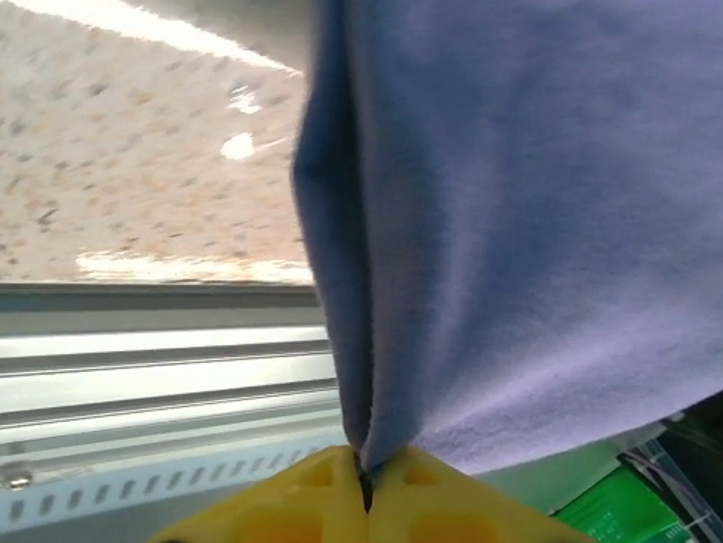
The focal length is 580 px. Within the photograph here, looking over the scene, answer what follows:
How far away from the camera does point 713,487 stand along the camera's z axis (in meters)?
0.732

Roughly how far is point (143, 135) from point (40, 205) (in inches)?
1.24

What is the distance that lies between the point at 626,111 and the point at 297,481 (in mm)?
163

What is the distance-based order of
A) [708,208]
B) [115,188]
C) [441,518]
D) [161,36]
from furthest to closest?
[708,208] > [115,188] > [161,36] > [441,518]

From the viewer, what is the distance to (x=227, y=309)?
7.93 inches

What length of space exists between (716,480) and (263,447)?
2.270ft

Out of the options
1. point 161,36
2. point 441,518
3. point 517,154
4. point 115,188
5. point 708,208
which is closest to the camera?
point 441,518

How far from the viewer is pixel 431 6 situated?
0.439ft

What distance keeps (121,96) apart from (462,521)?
4.46 inches

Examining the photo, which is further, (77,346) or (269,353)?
(269,353)

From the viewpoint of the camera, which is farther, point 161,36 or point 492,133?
point 492,133

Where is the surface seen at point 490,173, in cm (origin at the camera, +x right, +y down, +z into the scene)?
(3.7, -2.8, 16.3)

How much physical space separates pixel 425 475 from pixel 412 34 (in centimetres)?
9.9

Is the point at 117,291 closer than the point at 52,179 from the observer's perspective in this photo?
No

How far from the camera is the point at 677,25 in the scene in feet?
0.572

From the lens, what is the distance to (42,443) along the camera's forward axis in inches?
8.28

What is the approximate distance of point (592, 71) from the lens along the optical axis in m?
0.171

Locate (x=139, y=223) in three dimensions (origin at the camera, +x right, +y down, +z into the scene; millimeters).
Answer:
(-61, -13, 157)

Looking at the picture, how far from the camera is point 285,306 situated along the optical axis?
8.43 inches

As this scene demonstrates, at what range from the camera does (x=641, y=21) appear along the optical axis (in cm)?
16.8

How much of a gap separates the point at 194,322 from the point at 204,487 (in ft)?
0.452

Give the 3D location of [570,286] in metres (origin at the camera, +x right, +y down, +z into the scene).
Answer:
(0.069, 0.005, 0.189)

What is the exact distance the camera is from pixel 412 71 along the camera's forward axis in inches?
5.31
